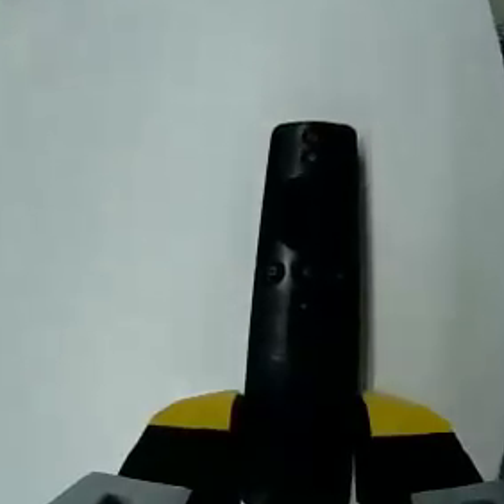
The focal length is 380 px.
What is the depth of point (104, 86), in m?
0.196
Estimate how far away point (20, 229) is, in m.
0.163
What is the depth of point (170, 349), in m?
0.141
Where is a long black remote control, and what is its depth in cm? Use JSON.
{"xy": [297, 411], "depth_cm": 10.0}
